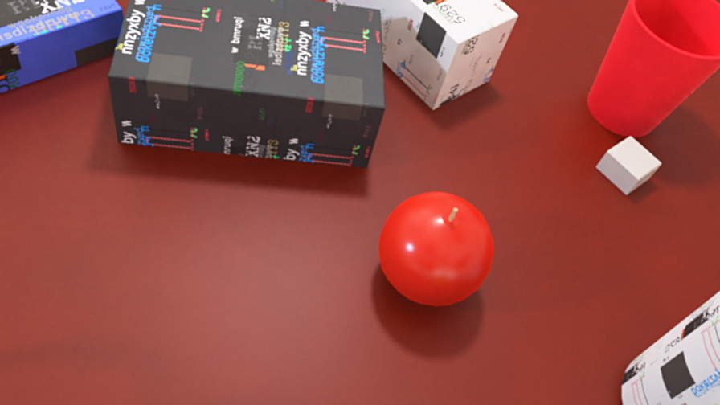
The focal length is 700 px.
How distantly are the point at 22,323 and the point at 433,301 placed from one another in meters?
0.227

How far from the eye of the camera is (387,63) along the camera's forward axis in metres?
0.547

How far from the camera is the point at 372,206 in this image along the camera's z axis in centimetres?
46.7

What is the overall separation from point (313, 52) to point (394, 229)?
13.3 centimetres

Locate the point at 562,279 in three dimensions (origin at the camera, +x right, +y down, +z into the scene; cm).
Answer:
(13.3, 5.1, 46.1)

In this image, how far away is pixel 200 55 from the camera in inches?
17.01

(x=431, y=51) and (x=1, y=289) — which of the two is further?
(x=431, y=51)

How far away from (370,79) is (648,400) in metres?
0.249

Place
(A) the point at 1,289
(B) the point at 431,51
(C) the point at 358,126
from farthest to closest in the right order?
1. (B) the point at 431,51
2. (C) the point at 358,126
3. (A) the point at 1,289

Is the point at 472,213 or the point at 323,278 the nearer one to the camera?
the point at 472,213

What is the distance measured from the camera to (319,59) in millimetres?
449

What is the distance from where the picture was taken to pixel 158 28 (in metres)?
0.439

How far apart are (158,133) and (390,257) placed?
174 mm

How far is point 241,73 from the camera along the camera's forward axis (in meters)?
0.430

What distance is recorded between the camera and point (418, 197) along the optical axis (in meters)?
0.411

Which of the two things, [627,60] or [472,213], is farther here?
[627,60]

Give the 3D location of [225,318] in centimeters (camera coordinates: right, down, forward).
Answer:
(-7.7, 6.7, 40.2)

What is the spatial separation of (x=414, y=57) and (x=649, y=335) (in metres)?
0.252

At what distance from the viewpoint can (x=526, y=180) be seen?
0.506 meters

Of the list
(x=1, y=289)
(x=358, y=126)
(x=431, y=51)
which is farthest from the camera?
(x=431, y=51)

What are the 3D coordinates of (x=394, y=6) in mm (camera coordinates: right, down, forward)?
(26, -143, 510)

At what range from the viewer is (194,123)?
1.458ft

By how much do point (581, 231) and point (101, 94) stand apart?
1.132 ft
